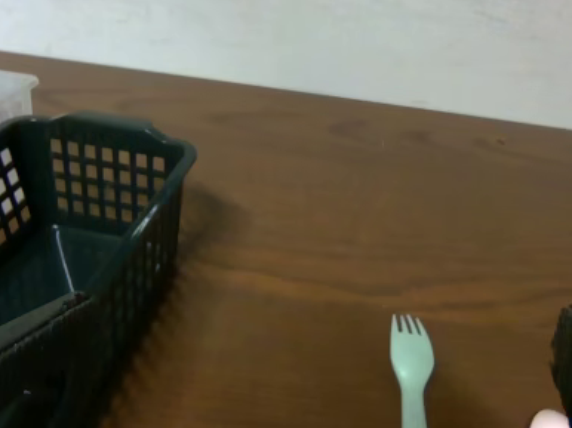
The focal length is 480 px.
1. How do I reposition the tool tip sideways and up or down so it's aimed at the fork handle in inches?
right 1.9 inches / down 6.1 inches
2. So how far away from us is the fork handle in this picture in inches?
about 10.3 inches
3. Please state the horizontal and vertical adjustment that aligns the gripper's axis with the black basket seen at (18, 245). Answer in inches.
left 8.2 inches / down 4.5 inches
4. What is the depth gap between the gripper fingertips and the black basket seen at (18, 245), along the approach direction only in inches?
about 7.8 inches
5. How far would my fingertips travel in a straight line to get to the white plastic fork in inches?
about 8.4 inches
